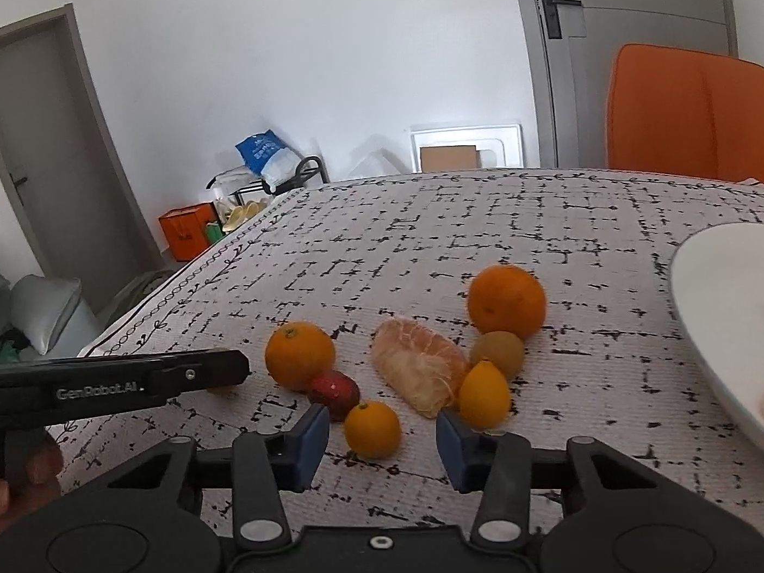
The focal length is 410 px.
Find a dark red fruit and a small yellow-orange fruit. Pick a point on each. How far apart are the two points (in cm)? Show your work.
Dark red fruit: pixel (333, 392), depth ≈ 18.7 cm
Small yellow-orange fruit: pixel (484, 396), depth ≈ 16.7 cm
Gap in the image plane ≈ 6.6 cm
Depth gap = 18.7 - 16.7 = 2.0 cm
Straight-line distance = √(gap in the image plane² + depth gap²) = √(6.6² + 2.0²) = 6.9 cm
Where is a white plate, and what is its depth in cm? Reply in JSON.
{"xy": [718, 284], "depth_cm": 17.7}
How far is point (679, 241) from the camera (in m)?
0.25
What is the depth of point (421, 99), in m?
1.53
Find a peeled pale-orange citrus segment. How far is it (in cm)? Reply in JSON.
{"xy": [419, 366], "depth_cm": 19.4}
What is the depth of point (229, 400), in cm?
22.5
